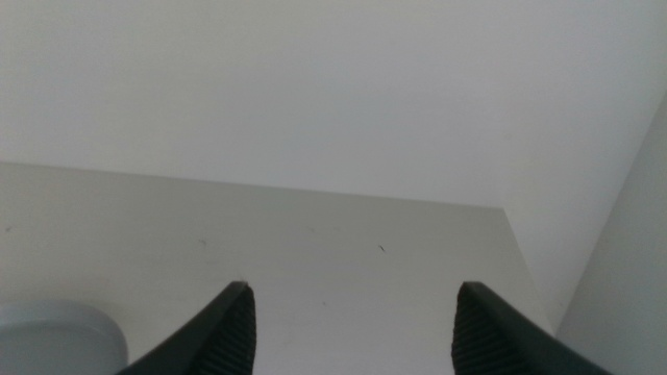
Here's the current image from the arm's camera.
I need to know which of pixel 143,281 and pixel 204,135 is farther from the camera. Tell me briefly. Pixel 204,135 is more distant.
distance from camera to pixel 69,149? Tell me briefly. The depth is 66.5 centimeters.
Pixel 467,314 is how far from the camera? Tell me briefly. It's roughly 10.9 centimeters from the lens.
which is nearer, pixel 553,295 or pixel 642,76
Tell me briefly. pixel 642,76
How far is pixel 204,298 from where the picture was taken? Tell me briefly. Roughly 47.5 centimeters.
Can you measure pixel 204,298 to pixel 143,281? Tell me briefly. Straight line: 7.0 centimeters.
